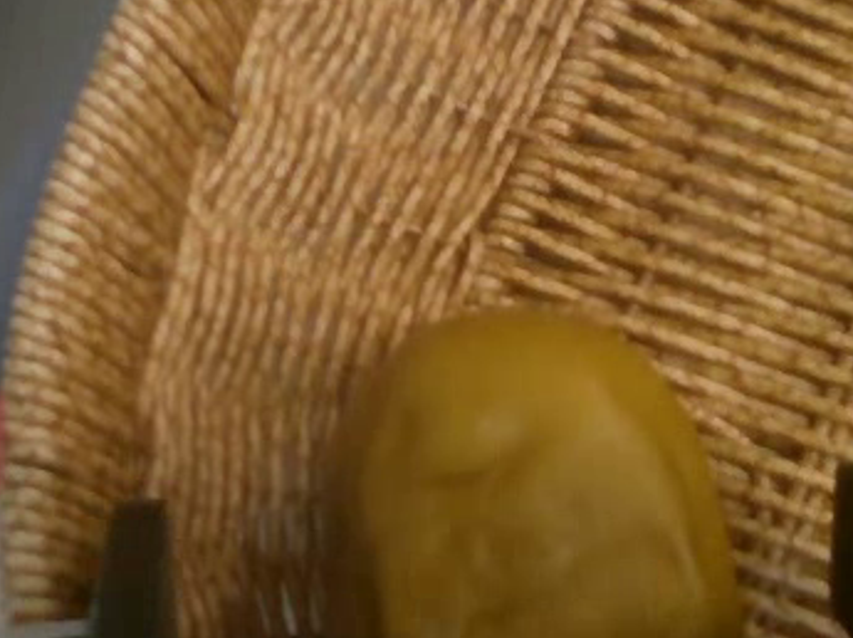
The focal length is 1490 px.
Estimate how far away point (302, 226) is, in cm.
23.1
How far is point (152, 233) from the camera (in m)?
0.208
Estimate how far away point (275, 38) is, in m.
0.222
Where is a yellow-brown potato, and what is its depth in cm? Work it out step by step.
Pixel: (532, 597)
Edges: (334, 558), (723, 522)
Size in the image = √((723 − 334)² + (558 − 522)²) = 391 px
Physical size ≈ 4.8 cm
Depth = focal length × physical size ÷ size in the image = 1490 × 4.8 ÷ 391 = 18.3 cm
